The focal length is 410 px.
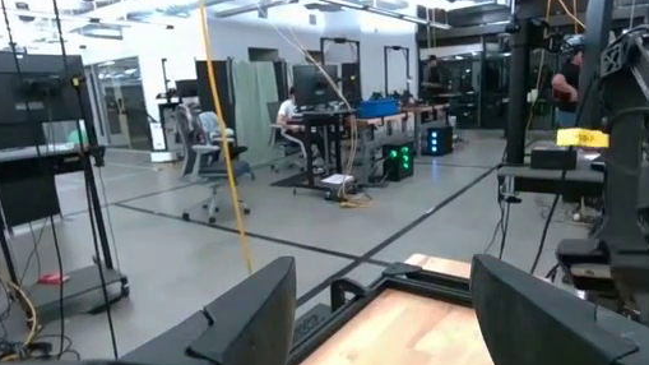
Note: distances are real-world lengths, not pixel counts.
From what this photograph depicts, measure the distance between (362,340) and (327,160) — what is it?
14.150ft

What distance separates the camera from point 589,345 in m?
0.06

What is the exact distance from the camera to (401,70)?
5893mm

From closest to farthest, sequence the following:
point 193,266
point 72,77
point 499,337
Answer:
point 499,337 < point 72,77 < point 193,266

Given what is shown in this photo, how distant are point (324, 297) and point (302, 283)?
0.825ft

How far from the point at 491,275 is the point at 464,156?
6.33 meters

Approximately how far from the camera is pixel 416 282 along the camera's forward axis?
77.2 cm

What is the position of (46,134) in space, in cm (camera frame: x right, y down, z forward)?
(-153.7, -26.3, 234.3)

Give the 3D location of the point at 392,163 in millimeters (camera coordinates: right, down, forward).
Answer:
(850, -229, 5152)

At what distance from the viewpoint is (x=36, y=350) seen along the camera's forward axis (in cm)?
210.8

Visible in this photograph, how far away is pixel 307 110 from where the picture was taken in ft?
15.04

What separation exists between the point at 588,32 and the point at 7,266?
3.11 meters

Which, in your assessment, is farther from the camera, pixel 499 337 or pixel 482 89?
pixel 482 89

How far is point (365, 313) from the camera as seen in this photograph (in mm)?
711

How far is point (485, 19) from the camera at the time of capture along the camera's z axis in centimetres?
543.3

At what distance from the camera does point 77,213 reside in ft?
14.42

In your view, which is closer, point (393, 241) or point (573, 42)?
point (573, 42)

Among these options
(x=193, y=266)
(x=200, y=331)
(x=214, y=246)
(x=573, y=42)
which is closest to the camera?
(x=200, y=331)

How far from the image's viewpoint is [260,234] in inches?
142.07

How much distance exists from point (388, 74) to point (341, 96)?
4.839 feet

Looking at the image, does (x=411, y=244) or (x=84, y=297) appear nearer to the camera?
(x=84, y=297)

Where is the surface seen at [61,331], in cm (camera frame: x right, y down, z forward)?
(-137.2, 77.8, 217.2)

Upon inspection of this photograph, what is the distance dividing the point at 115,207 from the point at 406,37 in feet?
14.38
